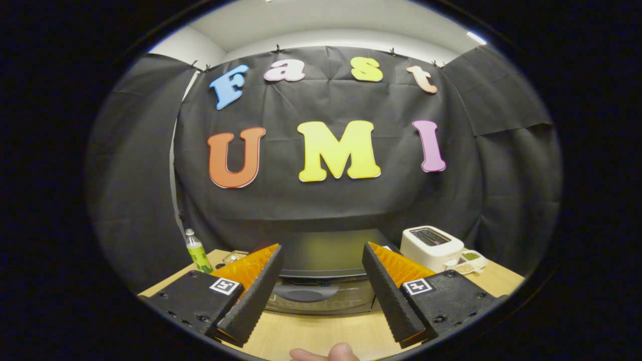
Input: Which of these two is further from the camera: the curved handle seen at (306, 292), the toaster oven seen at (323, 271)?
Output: toaster oven
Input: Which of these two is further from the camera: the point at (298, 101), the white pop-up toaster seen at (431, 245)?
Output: point at (298, 101)
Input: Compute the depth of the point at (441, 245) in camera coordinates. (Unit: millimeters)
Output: 292
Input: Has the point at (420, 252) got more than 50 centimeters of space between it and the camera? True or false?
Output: False
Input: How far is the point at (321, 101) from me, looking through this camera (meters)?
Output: 0.680
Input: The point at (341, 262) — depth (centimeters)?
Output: 26.1
